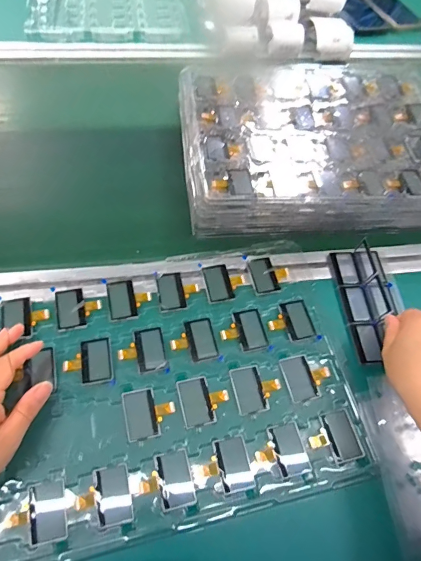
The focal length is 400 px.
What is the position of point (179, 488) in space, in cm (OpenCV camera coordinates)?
(-2.9, 18.8, 35.9)

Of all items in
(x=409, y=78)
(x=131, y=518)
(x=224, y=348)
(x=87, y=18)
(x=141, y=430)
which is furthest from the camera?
(x=87, y=18)

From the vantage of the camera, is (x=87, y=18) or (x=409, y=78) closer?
(x=409, y=78)

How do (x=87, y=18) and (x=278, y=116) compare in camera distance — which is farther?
(x=87, y=18)

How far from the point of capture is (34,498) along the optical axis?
0.340 m

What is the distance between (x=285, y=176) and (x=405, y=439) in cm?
31.9

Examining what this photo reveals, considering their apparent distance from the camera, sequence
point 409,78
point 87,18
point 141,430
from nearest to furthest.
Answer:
point 141,430 < point 409,78 < point 87,18

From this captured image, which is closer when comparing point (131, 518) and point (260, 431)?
point (131, 518)

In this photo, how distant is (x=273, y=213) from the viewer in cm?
47.9

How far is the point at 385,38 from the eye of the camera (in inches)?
30.51

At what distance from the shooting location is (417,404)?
13.66 inches

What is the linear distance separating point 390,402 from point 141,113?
53.6cm

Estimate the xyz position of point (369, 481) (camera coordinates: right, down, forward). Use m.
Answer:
(0.147, 0.186, 0.376)

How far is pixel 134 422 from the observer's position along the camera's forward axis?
38.2 cm

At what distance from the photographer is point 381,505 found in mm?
369

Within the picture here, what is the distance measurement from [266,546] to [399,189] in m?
0.421

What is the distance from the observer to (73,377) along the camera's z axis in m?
0.395

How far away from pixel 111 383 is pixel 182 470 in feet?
0.349

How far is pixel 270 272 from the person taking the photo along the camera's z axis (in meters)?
0.478

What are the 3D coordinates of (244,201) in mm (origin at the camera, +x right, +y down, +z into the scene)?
(39, -92, 465)

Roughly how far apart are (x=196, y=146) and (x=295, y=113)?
160mm

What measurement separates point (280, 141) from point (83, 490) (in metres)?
0.460

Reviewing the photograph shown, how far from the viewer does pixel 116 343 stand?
1.368 feet
